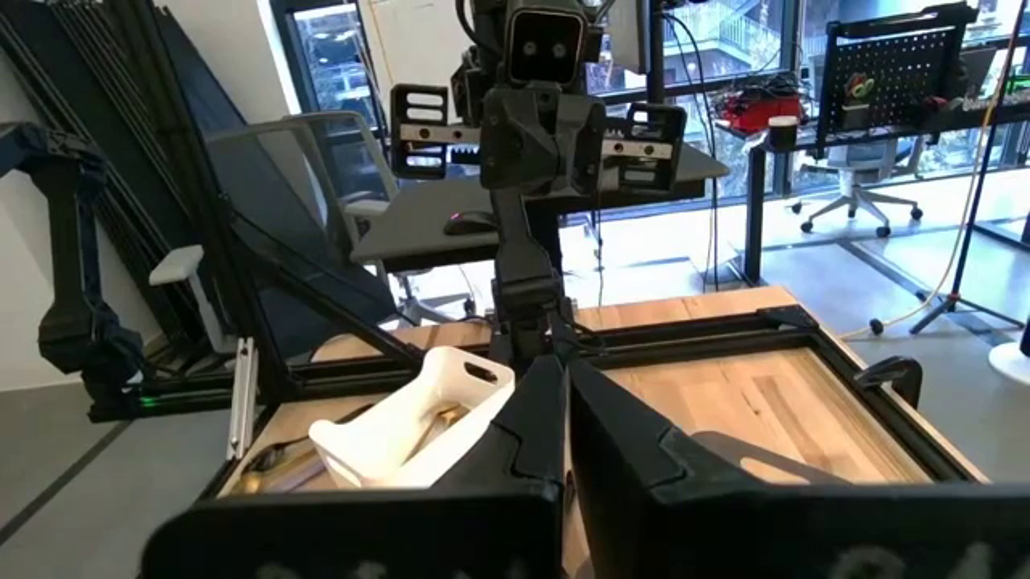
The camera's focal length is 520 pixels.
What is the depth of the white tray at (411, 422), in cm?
56.8
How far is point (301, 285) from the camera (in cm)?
65.4
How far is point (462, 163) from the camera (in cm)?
33.9
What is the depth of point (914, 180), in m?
3.276
